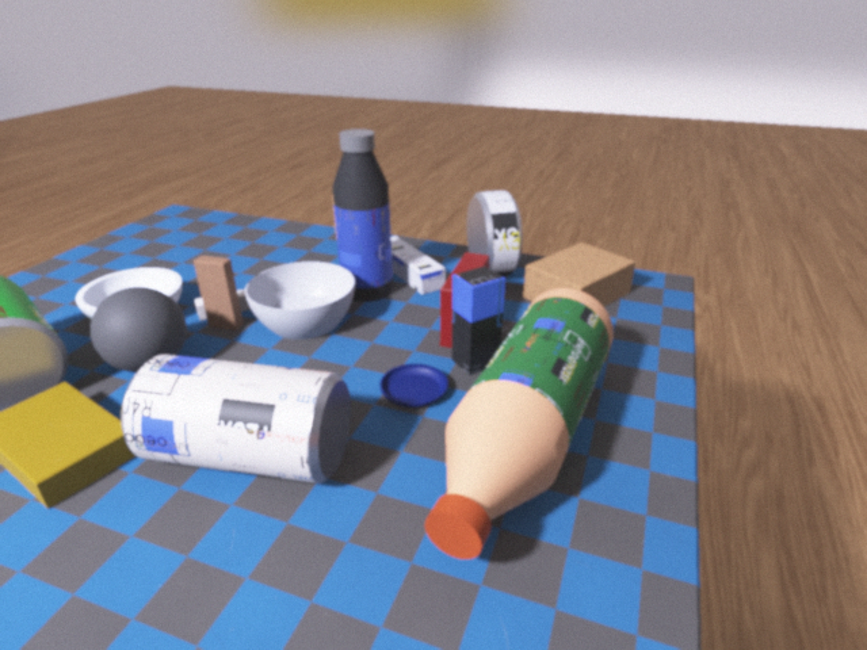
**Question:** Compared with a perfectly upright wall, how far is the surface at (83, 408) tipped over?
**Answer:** 90°.

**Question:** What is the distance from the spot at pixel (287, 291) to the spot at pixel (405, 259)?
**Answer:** 12.1 cm.

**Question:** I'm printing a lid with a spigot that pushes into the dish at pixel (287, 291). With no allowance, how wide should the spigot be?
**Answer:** 9.1 cm.

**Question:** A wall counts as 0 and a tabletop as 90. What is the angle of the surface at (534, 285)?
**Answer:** 0°.

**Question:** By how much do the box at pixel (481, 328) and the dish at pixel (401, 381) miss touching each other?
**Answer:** 2.1 cm.

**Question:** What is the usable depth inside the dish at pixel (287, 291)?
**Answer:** 3.0 cm.

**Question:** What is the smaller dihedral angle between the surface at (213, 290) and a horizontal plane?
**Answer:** 90°.

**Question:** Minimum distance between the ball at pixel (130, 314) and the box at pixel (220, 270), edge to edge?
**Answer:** 3.2 cm.

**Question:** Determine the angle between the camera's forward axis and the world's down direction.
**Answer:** 59°.

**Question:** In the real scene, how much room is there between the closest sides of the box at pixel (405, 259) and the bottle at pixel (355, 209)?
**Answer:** 1.5 cm.

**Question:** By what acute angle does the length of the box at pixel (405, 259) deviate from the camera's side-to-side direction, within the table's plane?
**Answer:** 58°.

